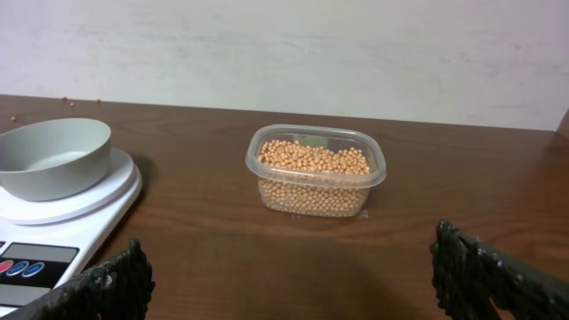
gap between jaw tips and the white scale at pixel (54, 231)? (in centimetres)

It's 29.6 cm.

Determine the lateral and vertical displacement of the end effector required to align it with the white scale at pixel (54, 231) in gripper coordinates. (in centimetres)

The gripper should go 22.6 cm to the left and 11.2 cm down.

